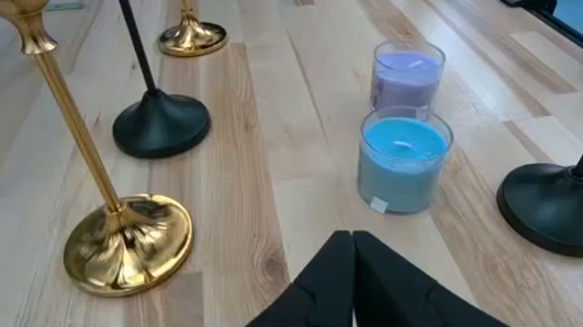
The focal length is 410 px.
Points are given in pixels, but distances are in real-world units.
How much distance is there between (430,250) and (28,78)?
37.1cm

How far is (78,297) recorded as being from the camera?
0.21m

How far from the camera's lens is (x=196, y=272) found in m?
0.22

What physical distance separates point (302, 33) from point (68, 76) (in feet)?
0.74

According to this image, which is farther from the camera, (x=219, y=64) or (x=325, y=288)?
(x=219, y=64)

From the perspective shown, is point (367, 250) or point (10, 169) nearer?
point (367, 250)

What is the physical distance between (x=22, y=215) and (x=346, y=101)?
0.24 metres

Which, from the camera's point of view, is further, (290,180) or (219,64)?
(219,64)

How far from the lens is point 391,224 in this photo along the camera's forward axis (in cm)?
23.9

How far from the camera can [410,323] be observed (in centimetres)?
5.9

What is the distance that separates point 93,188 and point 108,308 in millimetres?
93

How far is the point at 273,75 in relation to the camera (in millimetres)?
372

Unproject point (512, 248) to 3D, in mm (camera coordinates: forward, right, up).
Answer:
(222, 124, -48)

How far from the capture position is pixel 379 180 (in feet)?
0.77

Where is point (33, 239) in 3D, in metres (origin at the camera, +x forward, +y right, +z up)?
(0.242, -0.148, -0.044)

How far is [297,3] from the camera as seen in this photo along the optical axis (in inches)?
19.47

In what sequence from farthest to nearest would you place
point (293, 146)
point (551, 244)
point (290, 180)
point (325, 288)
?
point (293, 146), point (290, 180), point (551, 244), point (325, 288)

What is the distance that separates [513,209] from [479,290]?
0.06 meters

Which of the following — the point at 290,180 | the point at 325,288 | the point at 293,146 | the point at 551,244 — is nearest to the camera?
the point at 325,288

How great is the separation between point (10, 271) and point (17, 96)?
194 millimetres

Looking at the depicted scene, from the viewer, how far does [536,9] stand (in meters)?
0.46

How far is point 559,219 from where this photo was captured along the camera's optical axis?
0.22 metres

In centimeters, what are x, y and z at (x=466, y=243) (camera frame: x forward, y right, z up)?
(22.6, 9.9, -4.5)
